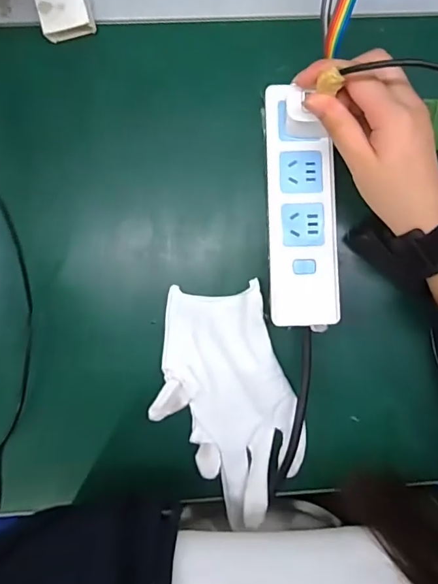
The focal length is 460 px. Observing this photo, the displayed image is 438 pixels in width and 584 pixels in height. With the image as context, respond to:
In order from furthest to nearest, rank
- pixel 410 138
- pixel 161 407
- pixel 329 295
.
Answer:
pixel 161 407
pixel 329 295
pixel 410 138

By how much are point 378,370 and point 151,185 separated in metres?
0.249

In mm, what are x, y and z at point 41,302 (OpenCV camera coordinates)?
(-142, 2, 406)

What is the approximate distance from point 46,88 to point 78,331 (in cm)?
20.9

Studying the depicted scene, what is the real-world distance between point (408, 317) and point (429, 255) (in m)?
0.100

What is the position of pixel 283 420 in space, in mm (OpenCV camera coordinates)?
(55, 98, 393)

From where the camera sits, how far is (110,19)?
0.383m

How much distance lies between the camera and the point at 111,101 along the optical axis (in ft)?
1.292

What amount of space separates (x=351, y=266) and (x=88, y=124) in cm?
26.0

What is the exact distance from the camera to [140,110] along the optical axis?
0.392 metres

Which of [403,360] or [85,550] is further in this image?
[403,360]

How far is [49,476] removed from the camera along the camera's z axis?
419 mm

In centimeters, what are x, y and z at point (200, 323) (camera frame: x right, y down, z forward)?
(-1.3, 2.1, 39.4)

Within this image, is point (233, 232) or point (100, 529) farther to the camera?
point (233, 232)

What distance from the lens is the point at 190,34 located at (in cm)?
37.4

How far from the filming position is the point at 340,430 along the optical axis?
395 mm

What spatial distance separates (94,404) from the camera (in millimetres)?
411

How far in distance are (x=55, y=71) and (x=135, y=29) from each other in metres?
0.079

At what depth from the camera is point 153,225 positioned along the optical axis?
0.398 metres

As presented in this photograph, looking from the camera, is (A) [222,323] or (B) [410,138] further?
(A) [222,323]

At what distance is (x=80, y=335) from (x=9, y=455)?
0.105m

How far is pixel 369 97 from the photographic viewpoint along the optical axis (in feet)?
0.870

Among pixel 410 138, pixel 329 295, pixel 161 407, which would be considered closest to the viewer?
pixel 410 138
